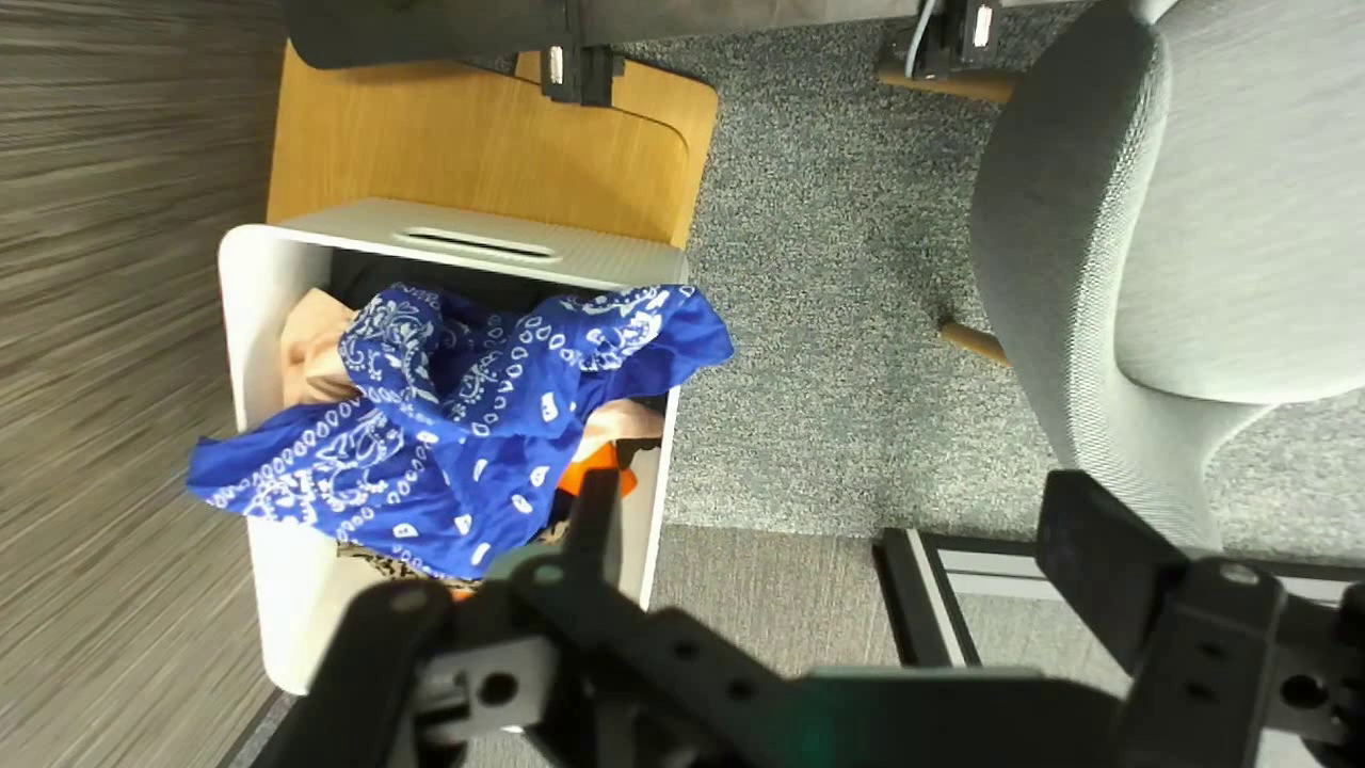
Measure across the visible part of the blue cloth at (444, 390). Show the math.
Physical size ~ 19.0 cm
Opposite edges: (371, 301), (547, 515)
Size in the image = sqrt((547 - 371)**2 + (515 - 301)**2) = 277 px
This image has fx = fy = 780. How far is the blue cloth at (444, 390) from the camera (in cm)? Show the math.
Distance from the camera = focal length * physical size / size in the image = 780 * 19.0 / 277 = 53.5 cm
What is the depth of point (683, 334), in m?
0.461
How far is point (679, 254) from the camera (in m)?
0.598
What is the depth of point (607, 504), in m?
0.139
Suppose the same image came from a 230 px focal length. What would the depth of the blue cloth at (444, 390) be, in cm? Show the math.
Distance from the camera = focal length * physical size / size in the image = 230 * 19.0 / 277 = 15.8 cm
